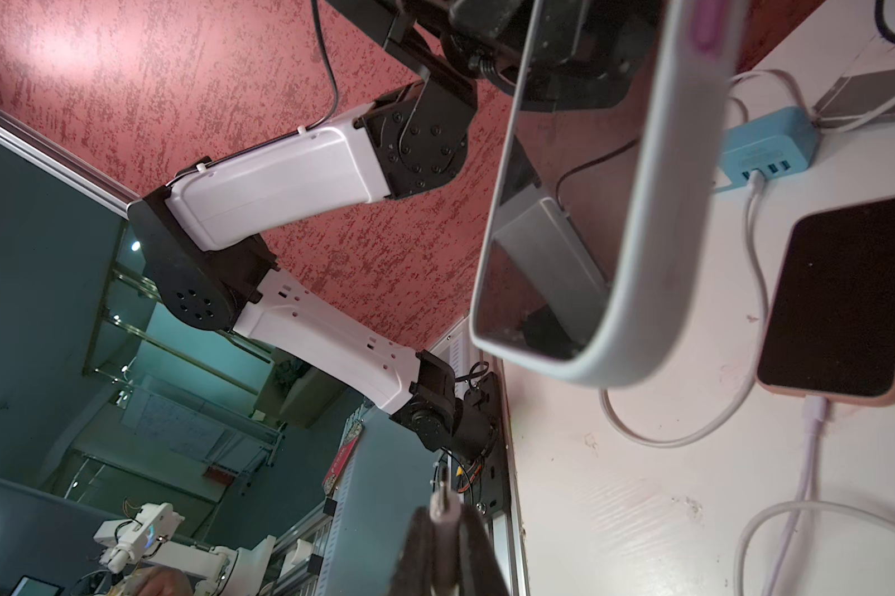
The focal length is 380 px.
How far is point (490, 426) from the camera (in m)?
0.51
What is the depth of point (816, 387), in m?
0.26
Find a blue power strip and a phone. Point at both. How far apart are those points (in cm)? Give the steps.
Blue power strip: pixel (769, 145), depth ≈ 34.6 cm
Phone: pixel (836, 352), depth ≈ 25.6 cm
Gap across the image ≈ 17.3 cm
Depth gap = 34.6 − 25.6 = 9.0 cm
Straight-line distance = √(gap across the image² + depth gap²) = √(17.3² + 9.0²) = 19.5 cm
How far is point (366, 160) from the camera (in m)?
0.27
